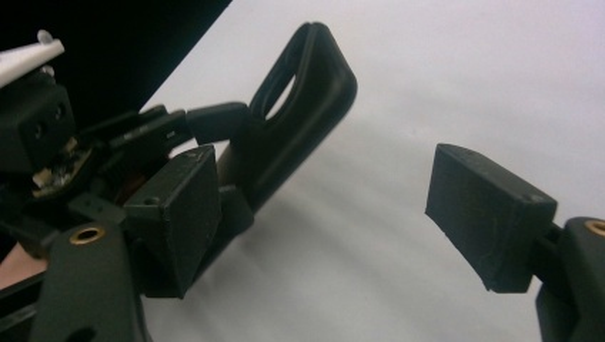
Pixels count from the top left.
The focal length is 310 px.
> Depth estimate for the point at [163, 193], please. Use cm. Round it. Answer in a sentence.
The camera sees the point at [163, 193] at a depth of 8 cm.
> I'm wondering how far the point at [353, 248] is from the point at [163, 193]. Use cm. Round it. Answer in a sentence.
distance from the point at [163, 193] to the point at [353, 248] is roughly 15 cm
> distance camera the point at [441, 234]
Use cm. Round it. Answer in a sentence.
The photo places the point at [441, 234] at a depth of 18 cm.
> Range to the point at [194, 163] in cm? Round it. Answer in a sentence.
Relative to the camera, the point at [194, 163] sits at a depth of 9 cm.
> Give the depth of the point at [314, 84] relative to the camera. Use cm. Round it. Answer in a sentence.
The point at [314, 84] is at a depth of 13 cm.
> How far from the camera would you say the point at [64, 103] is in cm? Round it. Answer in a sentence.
The point at [64, 103] has a depth from the camera of 16 cm.
